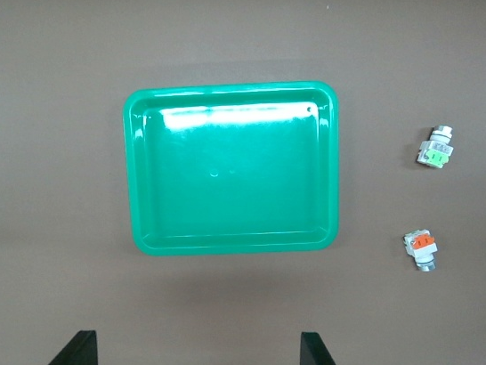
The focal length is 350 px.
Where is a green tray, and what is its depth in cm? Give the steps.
Pixel: (233, 163)
Endpoints: (128, 172), (338, 164)
Apparent span = sqrt((338 - 128)^2 + (172 - 164)^2) = 210 px
True span ≈ 33.0 cm
Distance = focal length * true span / apparent span = 350 * 33.0 / 210 = 55.0 cm
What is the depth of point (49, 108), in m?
0.563
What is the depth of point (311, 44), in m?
0.538
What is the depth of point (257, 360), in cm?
61.1
